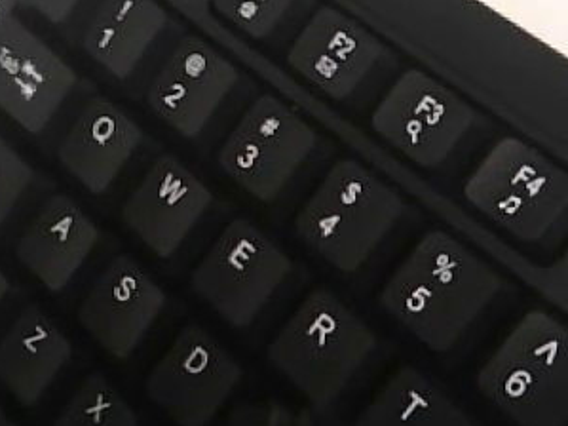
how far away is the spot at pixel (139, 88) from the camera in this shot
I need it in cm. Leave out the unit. 17.4
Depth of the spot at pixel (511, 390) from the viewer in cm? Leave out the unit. 13.7
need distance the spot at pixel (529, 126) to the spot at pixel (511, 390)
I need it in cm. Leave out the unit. 4.0
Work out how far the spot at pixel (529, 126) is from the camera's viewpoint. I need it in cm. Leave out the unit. 14.5
